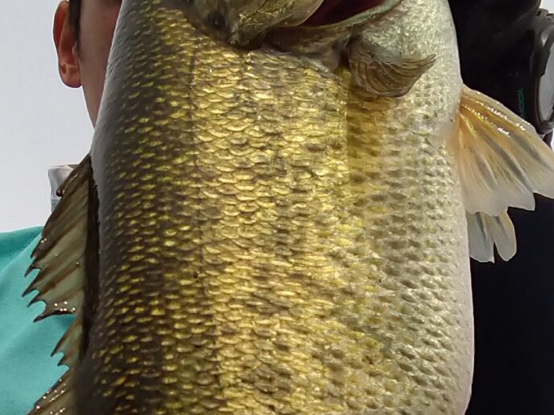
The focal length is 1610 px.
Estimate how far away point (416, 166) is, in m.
0.571
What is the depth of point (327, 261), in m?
0.547
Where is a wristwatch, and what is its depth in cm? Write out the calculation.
Pixel: (535, 74)
Edges: (526, 119), (547, 12)
Size in pixels = sqrt((547 - 526)^2 + (119 - 12)^2) = 109 px
Real size ≈ 4.8 cm
Distance = focal length * real size / size in pixels = 1610 * 4.8 / 109 = 70.9 cm
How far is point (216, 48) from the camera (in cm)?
59.8
